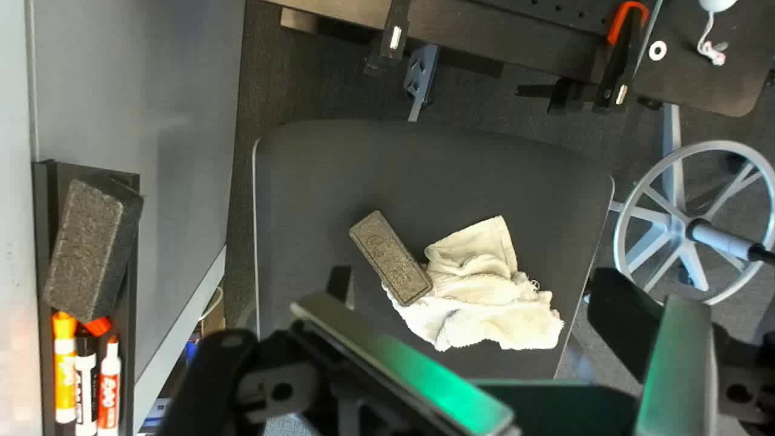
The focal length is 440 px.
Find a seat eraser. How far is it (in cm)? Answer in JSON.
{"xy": [393, 257], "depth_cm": 59.2}
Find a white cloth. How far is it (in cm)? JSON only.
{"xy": [484, 303], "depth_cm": 62.5}
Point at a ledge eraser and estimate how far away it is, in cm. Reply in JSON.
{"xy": [91, 248], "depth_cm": 37.7}
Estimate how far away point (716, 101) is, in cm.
54.9
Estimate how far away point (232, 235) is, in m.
1.30
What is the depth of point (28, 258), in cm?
38.4
